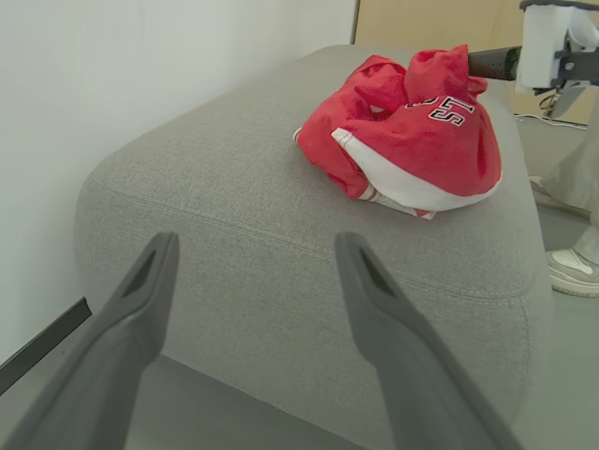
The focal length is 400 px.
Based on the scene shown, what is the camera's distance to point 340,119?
0.372m

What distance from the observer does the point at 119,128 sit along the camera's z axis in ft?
2.052

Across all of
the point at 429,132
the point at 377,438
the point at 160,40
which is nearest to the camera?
the point at 429,132

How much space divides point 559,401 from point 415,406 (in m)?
0.728

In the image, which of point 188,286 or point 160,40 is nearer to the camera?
point 188,286

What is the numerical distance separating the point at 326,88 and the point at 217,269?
412mm

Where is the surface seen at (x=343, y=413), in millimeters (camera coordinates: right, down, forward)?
(44, 188, 419)

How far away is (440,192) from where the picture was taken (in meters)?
0.339

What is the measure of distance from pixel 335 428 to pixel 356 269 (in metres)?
0.401

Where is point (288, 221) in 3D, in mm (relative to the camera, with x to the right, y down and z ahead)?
(-11, -4, 394)

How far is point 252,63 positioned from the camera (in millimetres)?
980

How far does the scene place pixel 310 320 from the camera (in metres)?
0.385

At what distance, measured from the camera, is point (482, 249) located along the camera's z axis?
371 mm

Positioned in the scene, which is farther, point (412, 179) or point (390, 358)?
point (412, 179)

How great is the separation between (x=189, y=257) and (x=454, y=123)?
11.10 inches

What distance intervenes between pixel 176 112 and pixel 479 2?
1555 mm

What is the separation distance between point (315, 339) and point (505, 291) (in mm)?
171

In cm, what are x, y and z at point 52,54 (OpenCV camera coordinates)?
(-32.4, -22.2, 47.1)

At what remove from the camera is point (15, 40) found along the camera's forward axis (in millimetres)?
421

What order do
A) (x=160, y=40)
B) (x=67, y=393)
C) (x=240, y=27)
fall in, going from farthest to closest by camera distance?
(x=240, y=27), (x=160, y=40), (x=67, y=393)

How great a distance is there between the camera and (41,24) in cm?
44.3

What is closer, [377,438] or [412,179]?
[412,179]

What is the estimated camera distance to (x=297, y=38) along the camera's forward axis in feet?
3.956
